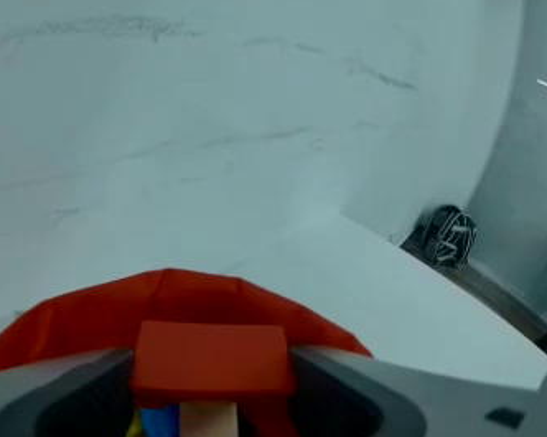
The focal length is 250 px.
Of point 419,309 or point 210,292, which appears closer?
point 210,292

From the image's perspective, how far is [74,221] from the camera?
0.169 m

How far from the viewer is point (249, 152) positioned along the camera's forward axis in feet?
0.962

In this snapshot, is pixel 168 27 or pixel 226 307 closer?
pixel 226 307

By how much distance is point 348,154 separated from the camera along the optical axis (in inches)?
19.35

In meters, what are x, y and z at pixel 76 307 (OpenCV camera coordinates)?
(-0.082, 0.038, 0.080)

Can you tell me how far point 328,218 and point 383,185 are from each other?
1.033 ft

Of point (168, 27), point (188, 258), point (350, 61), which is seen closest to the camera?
point (168, 27)

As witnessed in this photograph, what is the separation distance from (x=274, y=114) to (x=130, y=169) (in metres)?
0.182

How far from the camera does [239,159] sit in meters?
0.286

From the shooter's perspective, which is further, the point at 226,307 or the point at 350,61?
the point at 350,61

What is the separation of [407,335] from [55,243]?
0.449 m

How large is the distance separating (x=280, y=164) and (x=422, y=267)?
0.364 m

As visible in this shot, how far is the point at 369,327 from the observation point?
0.336 meters

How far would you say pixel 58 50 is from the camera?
0.351 ft

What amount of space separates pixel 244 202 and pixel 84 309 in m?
0.259

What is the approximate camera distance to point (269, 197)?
366mm

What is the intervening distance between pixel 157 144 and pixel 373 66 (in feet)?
1.359

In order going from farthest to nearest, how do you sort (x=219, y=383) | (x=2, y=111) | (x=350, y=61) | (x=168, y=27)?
(x=350, y=61) > (x=168, y=27) > (x=2, y=111) > (x=219, y=383)

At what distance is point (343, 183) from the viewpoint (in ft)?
1.778

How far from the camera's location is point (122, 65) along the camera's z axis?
146 mm

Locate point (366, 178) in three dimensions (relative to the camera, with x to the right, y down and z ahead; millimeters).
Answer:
(238, -100, 636)

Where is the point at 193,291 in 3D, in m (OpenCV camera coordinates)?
(-0.037, 0.034, 0.108)
